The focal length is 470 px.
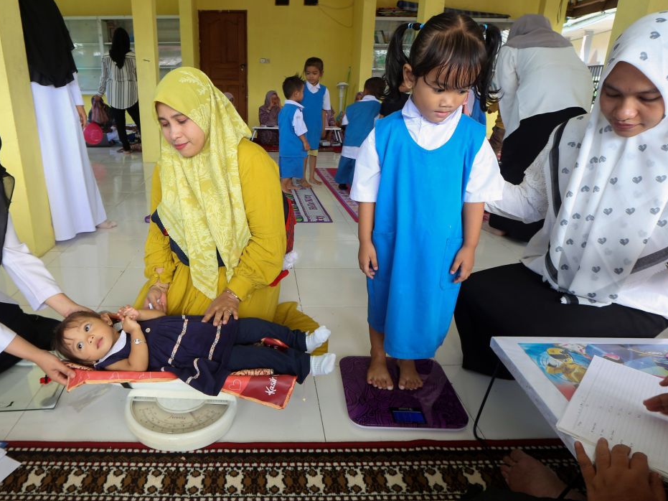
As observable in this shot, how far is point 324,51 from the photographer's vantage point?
922 cm

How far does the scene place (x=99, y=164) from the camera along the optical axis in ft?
19.3

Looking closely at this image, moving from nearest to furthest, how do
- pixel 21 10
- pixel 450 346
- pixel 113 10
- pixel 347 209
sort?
1. pixel 450 346
2. pixel 21 10
3. pixel 347 209
4. pixel 113 10

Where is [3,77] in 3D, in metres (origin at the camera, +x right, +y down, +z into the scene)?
(-1.78, -0.94, 2.48)

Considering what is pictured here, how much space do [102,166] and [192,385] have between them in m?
5.24

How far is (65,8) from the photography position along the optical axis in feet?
28.6

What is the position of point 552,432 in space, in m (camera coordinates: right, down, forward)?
(0.72, 0.60, 1.58)

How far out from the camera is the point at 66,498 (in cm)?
121

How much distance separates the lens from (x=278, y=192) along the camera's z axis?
66.0 inches

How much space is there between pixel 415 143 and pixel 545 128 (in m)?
2.01

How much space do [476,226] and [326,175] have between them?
4505 mm

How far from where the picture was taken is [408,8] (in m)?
8.81

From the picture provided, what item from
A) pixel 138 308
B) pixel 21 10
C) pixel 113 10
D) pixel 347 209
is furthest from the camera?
pixel 113 10

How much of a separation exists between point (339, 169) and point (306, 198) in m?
0.61

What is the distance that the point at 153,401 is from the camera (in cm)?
148

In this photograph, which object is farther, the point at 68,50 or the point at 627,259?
the point at 68,50

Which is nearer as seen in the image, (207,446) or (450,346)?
(207,446)

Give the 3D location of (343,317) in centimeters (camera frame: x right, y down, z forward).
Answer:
(4, 33, 227)

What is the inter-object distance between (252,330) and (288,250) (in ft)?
1.47

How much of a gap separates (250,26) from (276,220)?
28.0 ft

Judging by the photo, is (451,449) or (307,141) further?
(307,141)

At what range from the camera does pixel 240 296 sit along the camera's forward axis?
1616mm

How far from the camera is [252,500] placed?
48.8 inches
